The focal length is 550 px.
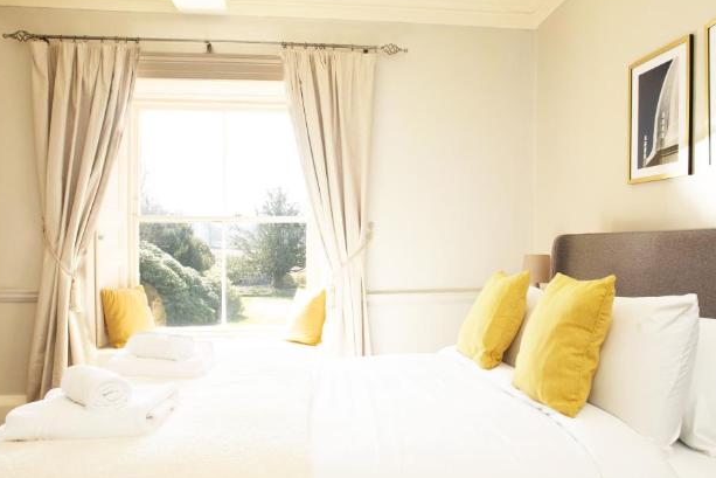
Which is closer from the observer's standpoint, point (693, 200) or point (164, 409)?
point (164, 409)

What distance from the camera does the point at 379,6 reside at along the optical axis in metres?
3.67

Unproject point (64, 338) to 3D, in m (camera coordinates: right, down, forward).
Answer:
(-1.79, 0.61, 3.41)

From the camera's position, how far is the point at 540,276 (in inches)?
121

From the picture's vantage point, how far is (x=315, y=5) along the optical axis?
144 inches

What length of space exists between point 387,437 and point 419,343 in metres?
2.17

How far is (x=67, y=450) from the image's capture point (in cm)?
148

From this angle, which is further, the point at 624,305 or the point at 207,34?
the point at 207,34

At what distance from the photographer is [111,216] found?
12.4ft

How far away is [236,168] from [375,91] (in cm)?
113

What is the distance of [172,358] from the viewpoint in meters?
2.29

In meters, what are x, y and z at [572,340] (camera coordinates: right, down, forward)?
(0.70, 0.33, 1.74)

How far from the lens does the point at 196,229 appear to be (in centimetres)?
396

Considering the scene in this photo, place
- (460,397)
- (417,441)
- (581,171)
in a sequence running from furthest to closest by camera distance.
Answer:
(581,171) → (460,397) → (417,441)

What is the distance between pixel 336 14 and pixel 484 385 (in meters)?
2.65

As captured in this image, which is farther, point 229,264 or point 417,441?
point 229,264

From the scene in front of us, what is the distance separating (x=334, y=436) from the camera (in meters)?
1.60

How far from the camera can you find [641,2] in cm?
258

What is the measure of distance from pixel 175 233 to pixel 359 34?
74.0 inches

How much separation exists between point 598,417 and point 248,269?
9.18ft

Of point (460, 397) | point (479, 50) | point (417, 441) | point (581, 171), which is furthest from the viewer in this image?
point (479, 50)

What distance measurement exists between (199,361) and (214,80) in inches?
82.0

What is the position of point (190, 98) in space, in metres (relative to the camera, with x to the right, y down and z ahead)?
(-1.18, -0.99, 3.96)
